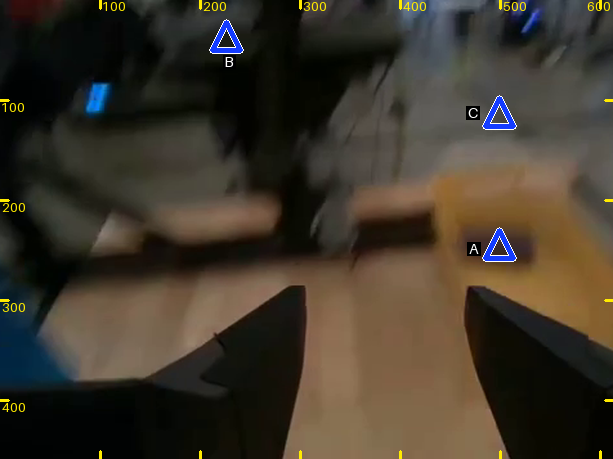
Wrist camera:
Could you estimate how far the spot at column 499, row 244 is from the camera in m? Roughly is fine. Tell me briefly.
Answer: Close to 0.5 m.
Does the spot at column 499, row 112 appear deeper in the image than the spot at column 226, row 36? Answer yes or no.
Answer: Yes
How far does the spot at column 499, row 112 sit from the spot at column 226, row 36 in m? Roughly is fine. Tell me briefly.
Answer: Around 2.4 m.
